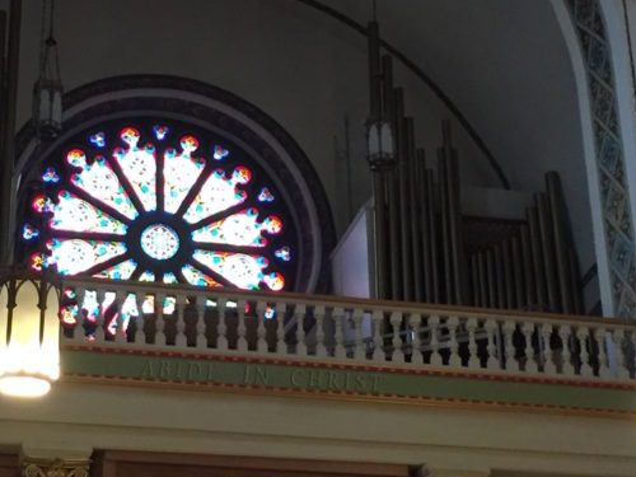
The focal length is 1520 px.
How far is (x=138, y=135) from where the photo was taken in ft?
49.4

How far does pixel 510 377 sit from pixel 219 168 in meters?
5.29

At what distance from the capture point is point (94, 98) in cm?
1497

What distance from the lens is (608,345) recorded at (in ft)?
36.9

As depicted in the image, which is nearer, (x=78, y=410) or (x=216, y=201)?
(x=78, y=410)

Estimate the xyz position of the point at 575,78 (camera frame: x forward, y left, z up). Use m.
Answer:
(13.13, -2.19, 1.36)

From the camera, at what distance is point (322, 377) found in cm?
1045

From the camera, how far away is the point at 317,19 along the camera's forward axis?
1582 cm

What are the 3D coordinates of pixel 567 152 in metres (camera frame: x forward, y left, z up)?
(14.53, -2.35, 0.81)

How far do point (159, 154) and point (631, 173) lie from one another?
5.27 meters

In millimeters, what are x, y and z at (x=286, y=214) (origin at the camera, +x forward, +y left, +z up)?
(15109, 311, 240)

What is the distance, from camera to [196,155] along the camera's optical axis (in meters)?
15.2

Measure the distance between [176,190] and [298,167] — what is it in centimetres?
123

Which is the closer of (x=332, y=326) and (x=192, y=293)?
(x=192, y=293)

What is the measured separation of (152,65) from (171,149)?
894 millimetres

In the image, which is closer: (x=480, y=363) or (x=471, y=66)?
(x=480, y=363)

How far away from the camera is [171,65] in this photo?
15334 mm

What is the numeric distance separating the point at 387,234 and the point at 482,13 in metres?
2.63

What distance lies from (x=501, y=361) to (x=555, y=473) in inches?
57.1

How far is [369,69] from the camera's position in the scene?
15363 mm

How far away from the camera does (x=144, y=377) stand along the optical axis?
10.1m
